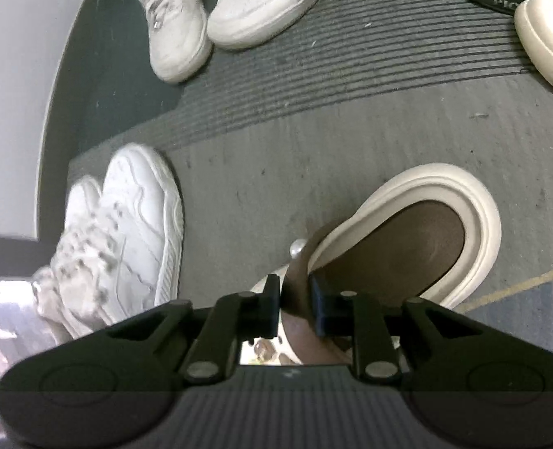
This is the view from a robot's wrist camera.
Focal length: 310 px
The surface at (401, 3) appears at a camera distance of 0.259 meters.
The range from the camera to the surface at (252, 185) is 0.322 meters.
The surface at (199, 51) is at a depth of 0.322 meters.
